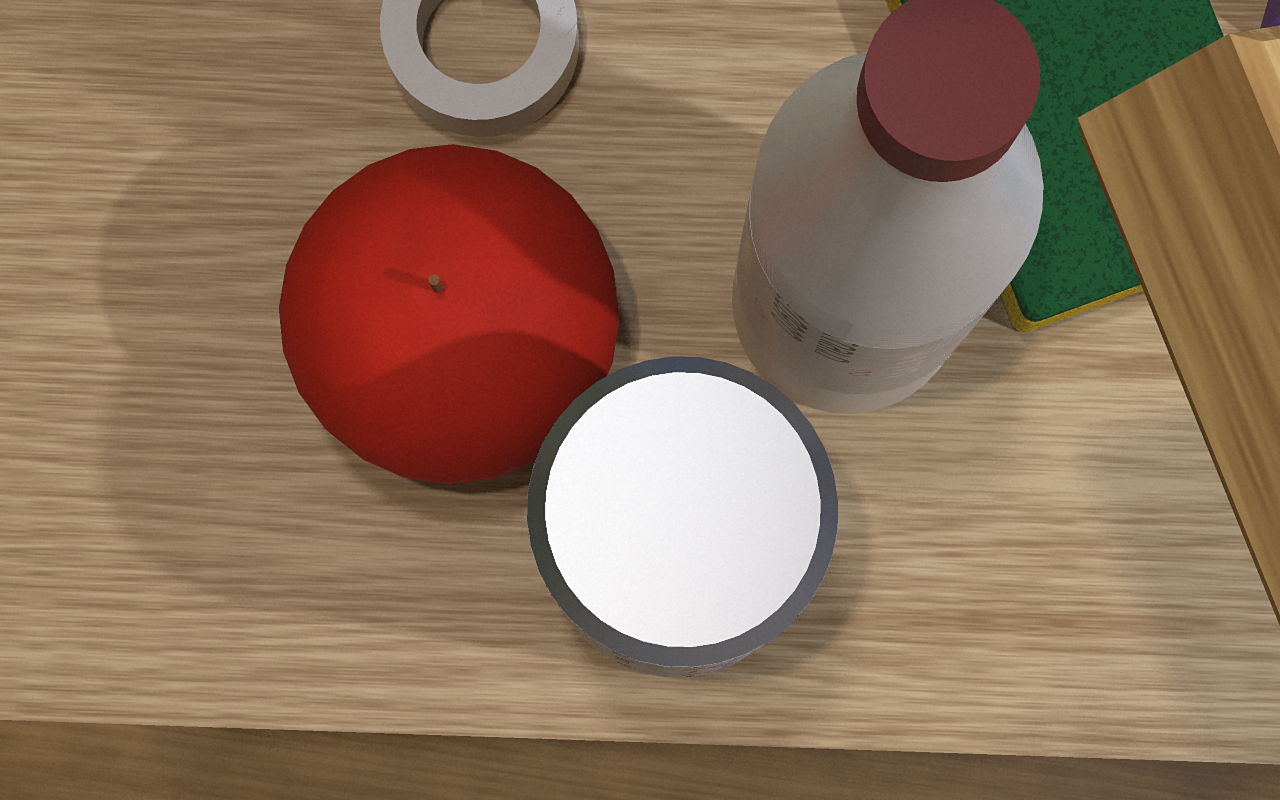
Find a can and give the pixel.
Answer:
[682, 514]

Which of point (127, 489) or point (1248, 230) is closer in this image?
point (1248, 230)

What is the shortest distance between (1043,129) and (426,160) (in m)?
0.159

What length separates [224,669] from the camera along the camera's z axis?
653 millimetres

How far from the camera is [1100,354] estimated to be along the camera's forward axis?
0.662 metres

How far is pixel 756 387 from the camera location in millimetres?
540

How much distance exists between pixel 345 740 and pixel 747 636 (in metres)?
0.895

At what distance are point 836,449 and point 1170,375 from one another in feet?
0.292

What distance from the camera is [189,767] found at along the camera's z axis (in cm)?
139.6

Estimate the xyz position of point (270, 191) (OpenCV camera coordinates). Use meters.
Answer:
(-0.097, -0.055, 0.668)

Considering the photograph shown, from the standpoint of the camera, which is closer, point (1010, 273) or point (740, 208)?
point (1010, 273)

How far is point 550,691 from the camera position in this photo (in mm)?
652

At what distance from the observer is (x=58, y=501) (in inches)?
25.91

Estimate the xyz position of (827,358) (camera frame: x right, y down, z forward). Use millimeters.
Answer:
(42, -9, 576)

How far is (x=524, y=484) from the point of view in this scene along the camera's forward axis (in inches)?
25.92

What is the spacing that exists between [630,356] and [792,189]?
0.160 metres

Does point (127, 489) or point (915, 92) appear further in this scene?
point (127, 489)

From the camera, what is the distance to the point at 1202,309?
26.4cm
